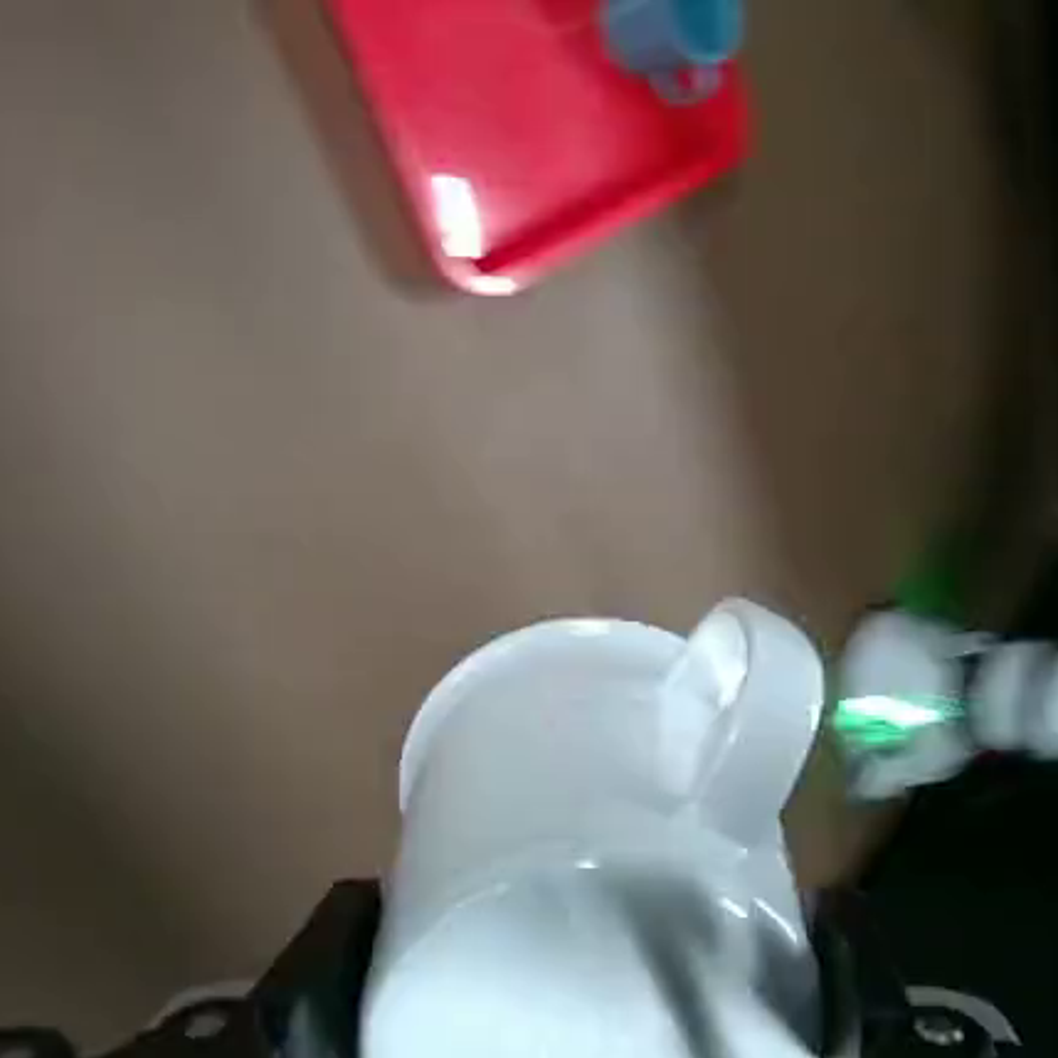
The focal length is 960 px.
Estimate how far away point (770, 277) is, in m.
0.846
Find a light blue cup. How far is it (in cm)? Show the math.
Pixel: (674, 43)
Edge pixels: (612, 51), (736, 51)
Span in the image = 736 - 612 = 124 px
True span ≈ 8.9 cm
Depth = focal length · true span / span in the image = 960 · 8.9 / 124 = 68.9 cm
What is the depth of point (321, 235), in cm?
53.3
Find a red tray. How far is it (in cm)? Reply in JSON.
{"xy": [526, 146], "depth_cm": 62.6}
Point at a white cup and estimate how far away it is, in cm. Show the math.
Pixel: (590, 1000)
Edge pixels: (390, 888), (794, 894)
Span in the image = √((794 - 390)² + (894 - 888)²) = 404 px
True span ≈ 5.8 cm
Depth = focal length · true span / span in the image = 960 · 5.8 / 404 = 13.8 cm
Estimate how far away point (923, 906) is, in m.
1.041
